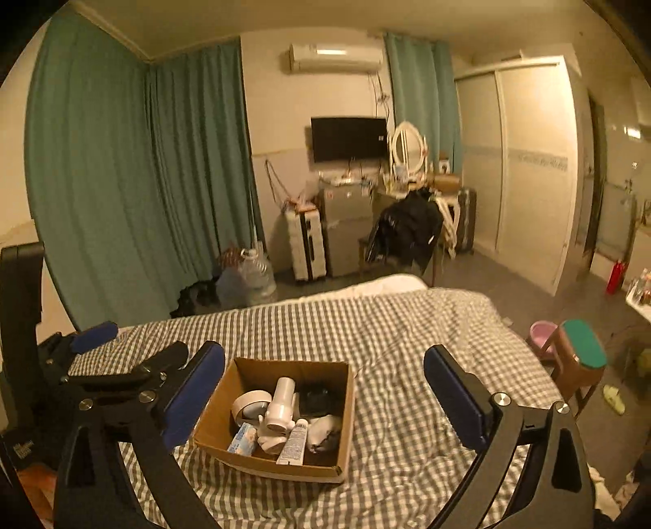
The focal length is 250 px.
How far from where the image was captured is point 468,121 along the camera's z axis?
2009 millimetres

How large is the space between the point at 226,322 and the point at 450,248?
1487mm

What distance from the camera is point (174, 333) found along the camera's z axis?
62.7 centimetres

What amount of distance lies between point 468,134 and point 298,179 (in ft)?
6.348

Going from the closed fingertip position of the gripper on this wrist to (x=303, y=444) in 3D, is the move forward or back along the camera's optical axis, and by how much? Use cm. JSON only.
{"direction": "forward", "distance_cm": 16.2}

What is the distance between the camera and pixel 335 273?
218.7cm

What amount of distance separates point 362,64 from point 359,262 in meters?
1.834

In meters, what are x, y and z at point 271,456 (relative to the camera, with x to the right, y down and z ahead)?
(-0.089, 0.316, 0.339)

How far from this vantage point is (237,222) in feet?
7.264

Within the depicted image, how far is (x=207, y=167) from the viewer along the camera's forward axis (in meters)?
1.934

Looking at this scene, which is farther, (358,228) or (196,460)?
(358,228)

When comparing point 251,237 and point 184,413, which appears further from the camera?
point 251,237

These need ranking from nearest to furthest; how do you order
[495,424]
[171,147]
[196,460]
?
[495,424] < [196,460] < [171,147]

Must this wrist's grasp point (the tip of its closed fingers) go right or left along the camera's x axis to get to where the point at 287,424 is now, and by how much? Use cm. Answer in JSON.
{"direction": "left", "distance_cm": 5.9}

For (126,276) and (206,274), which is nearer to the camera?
(126,276)

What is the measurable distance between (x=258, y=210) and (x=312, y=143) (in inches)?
30.91

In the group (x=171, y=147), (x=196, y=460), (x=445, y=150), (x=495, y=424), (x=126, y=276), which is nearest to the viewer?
(x=495, y=424)

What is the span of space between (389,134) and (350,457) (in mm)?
2476

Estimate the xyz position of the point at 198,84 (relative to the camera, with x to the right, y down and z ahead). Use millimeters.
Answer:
(-1130, -1696, 1555)

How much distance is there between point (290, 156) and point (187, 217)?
3.618ft

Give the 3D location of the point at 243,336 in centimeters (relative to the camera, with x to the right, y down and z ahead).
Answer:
(-21.3, 16.6, 62.3)

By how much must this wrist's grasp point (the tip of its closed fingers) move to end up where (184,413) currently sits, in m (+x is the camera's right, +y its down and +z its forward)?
(-0.052, 0.015, -0.059)

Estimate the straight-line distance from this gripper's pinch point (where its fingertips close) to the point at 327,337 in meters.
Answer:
0.487

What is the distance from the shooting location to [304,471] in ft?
0.832

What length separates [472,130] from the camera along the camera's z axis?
2.015 metres

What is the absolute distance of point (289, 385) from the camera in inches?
15.99

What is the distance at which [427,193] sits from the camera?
1.417 metres
